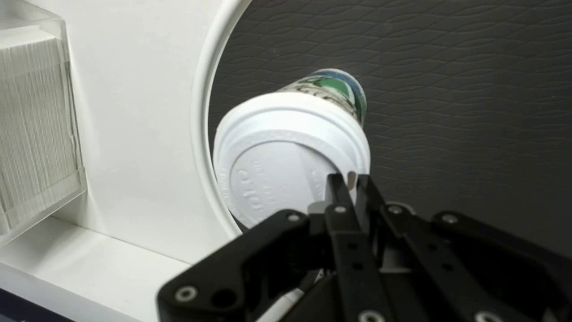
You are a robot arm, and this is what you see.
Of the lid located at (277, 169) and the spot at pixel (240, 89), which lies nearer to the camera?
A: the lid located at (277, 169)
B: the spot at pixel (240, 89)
A
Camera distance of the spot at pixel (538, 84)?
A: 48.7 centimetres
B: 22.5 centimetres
B
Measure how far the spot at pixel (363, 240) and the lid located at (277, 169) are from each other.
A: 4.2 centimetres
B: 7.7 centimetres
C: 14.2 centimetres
B
